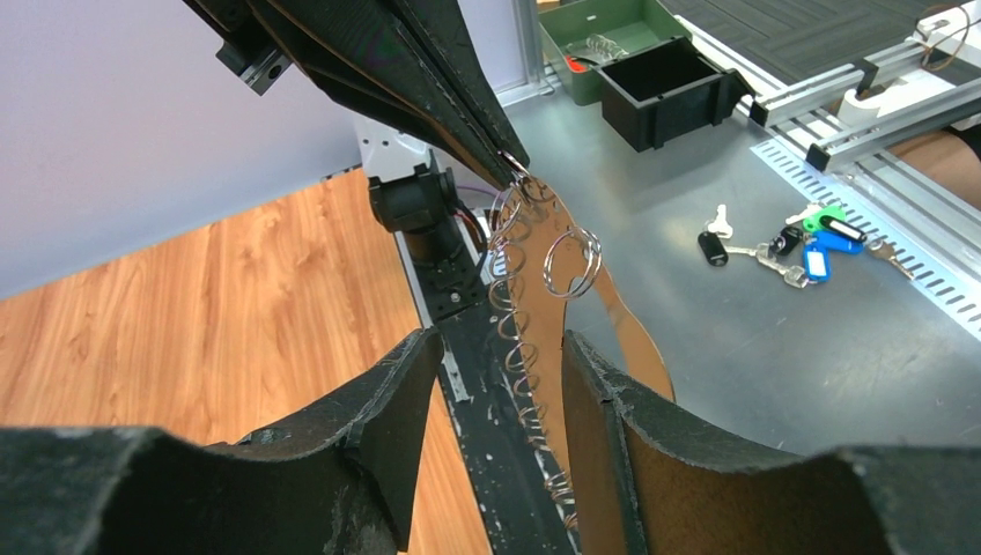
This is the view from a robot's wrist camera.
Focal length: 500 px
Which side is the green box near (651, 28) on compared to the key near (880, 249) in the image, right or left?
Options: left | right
left
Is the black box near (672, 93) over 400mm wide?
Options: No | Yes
No
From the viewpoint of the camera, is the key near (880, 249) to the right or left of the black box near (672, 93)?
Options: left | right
right
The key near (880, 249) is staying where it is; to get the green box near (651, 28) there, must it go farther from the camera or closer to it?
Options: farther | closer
closer
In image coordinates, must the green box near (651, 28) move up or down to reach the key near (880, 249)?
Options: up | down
down
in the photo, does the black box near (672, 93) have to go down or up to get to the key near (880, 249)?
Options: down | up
down
